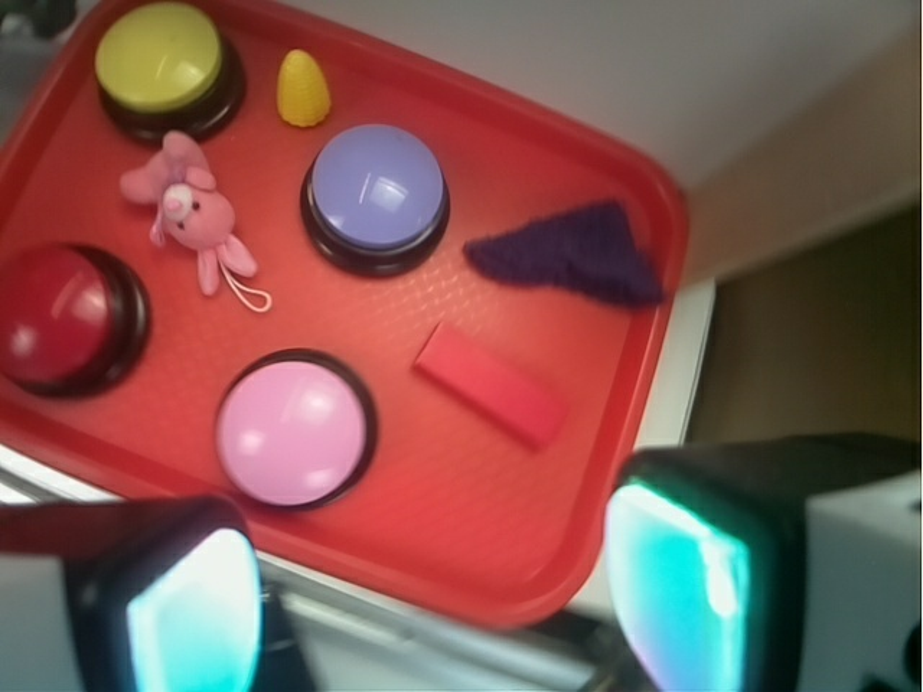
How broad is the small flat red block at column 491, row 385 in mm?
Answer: About 33 millimeters.
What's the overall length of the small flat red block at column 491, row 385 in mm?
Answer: About 94 millimeters.
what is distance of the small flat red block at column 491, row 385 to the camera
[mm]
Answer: About 282 millimeters.
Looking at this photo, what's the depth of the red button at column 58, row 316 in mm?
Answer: About 224 millimeters.
